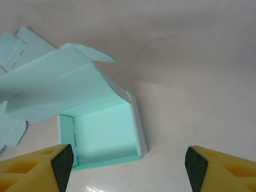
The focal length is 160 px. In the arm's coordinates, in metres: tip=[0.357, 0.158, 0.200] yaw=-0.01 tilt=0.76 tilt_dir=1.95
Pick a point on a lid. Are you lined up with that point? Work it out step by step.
Lid: at (60, 88)
Spot straight below the gripper: (166, 139)
Offset right in the picture ≈ -0.123 m
Offset up in the picture ≈ 0.069 m
Picture right, in the arm's axes = (cos(yaw), sin(yaw)) = (cos(-0.01), sin(-0.01)) = (1.000, -0.010)
Picture up, in the arm's axes = (-sin(yaw), cos(yaw)) = (0.010, 1.000)
Move = offset right * picture right + offset up * picture up = -0.123 * (1.000, -0.010) + 0.069 * (0.010, 1.000) = (-0.122, 0.070) m
Target = tip + move = (0.357, 0.158) + (-0.122, 0.070) = (0.235, 0.228) m
Distance to move = sqrt((-0.122)^2 + 0.070^2) = 0.141 m
Lined up (within 0.02 m)? 0.141 >= 0.02, so no
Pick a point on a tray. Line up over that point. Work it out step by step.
Tray: at (104, 134)
Spot straight below the gripper: (166, 139)
Offset right in the picture ≈ -0.117 m
Offset up in the picture ≈ 0.008 m
Picture right, in the arm's axes = (cos(yaw), sin(yaw)) = (cos(-0.01), sin(-0.01)) = (1.000, -0.010)
Picture up, in the arm's axes = (-sin(yaw), cos(yaw)) = (0.010, 1.000)
Move = offset right * picture right + offset up * picture up = -0.117 * (1.000, -0.010) + 0.008 * (0.010, 1.000) = (-0.117, 0.009) m
Target = tip + move = (0.357, 0.158) + (-0.117, 0.009) = (0.240, 0.167) m
Distance to move = sqrt((-0.117)^2 + 0.009^2) = 0.117 m
Lined up to begin with (within 0.02 m)? 0.117 >= 0.02, so no
